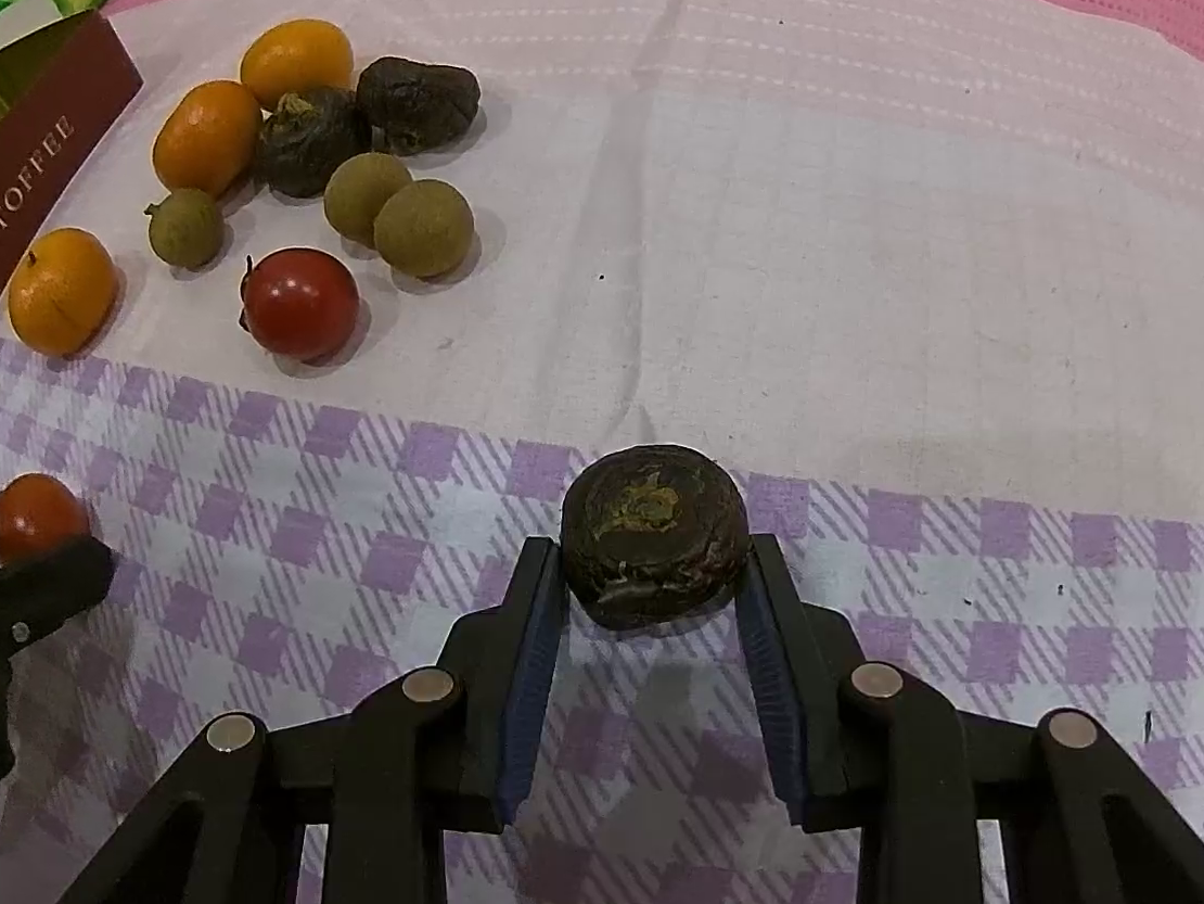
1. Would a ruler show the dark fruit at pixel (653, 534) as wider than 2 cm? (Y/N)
Y.
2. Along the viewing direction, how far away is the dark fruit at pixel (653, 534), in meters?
0.109 m.
